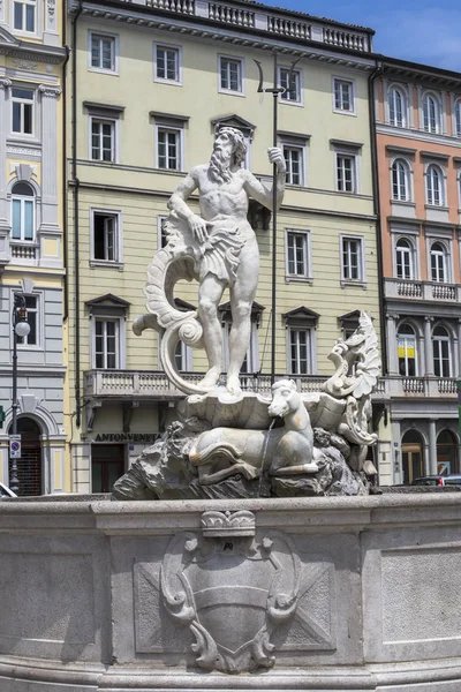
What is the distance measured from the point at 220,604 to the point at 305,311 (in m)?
32.4

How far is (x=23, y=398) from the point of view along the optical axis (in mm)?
32594

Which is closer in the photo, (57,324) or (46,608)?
(46,608)

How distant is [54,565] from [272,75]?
34975 mm

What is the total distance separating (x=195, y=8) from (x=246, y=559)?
33715mm

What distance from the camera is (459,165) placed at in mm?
44219

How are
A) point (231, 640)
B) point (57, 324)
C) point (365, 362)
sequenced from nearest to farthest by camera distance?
1. point (231, 640)
2. point (365, 362)
3. point (57, 324)

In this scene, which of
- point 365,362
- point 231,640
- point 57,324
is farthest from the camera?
point 57,324

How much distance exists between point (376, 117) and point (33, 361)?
56.4 ft

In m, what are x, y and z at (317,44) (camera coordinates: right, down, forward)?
(3.21, -11.11, 40.00)

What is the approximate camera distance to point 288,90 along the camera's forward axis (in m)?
38.5

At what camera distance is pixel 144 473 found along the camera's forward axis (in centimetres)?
809

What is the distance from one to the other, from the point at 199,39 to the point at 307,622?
1328 inches

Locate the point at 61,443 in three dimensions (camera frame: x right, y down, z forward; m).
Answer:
(-5.18, 2.99, 33.28)

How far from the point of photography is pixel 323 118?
40.5m

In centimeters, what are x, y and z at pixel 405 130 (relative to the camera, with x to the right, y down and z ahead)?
(682, -840, 4241)

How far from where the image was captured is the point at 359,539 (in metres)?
6.66

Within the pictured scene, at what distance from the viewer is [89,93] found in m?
35.5

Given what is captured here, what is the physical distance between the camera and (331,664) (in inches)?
258

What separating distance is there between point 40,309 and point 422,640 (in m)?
27.8

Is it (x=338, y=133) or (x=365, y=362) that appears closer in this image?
(x=365, y=362)

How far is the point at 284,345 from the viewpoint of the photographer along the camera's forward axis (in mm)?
38062

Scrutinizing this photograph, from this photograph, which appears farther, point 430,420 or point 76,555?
point 430,420
